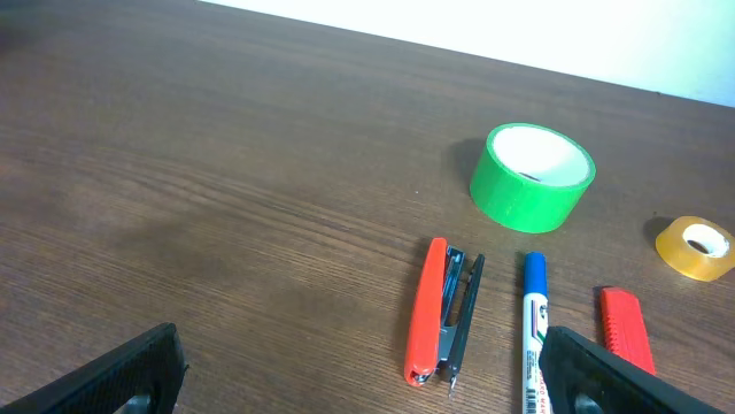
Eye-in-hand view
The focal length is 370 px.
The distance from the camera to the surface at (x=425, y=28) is 56.4 cm.
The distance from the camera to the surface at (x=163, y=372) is 8.6 cm.
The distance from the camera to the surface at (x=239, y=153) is 35.3 cm.
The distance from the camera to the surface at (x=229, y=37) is 53.4 cm.
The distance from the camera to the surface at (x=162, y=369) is 8.5 cm.
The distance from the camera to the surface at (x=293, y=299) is 25.0 cm.
